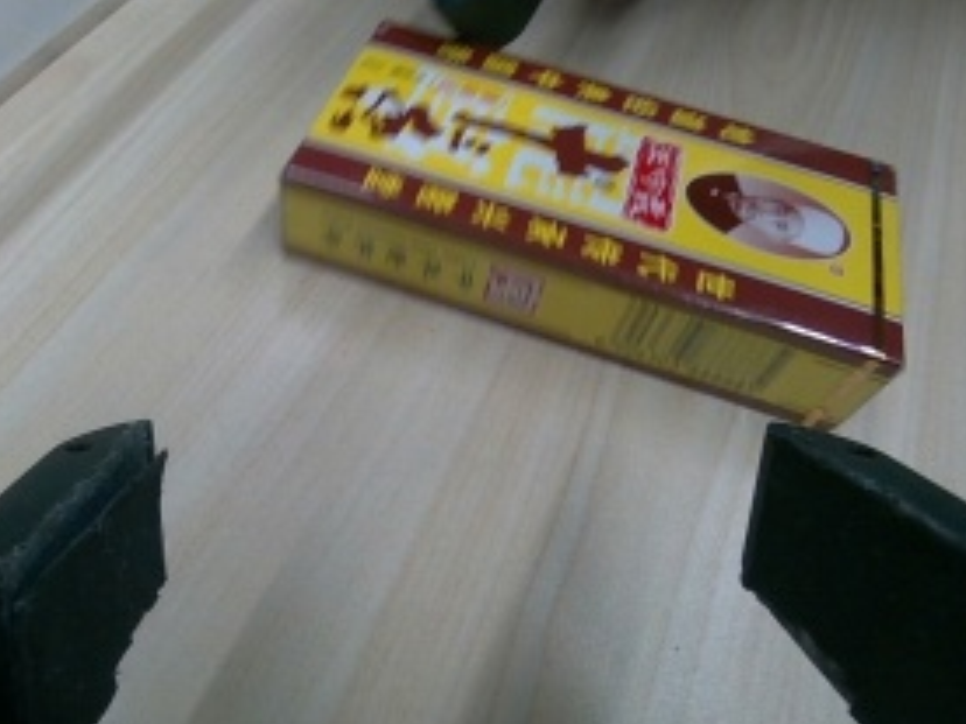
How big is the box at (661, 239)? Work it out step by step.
Physical size: about 12.0 cm
Endpoints: (309, 135), (900, 310)
Size in pixels = sqrt((900 - 309)^2 + (310 - 135)^2) = 616 px
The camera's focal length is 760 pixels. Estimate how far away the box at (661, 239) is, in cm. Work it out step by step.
Distance from the camera = focal length * physical size / size in pixels = 760 * 12.0 / 616 = 14.8 cm
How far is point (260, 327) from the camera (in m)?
0.158
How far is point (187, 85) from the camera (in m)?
0.196
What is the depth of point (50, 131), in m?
0.183
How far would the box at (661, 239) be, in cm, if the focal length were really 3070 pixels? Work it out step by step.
Distance from the camera = focal length * physical size / size in pixels = 3070 * 12.0 / 616 = 59.8 cm
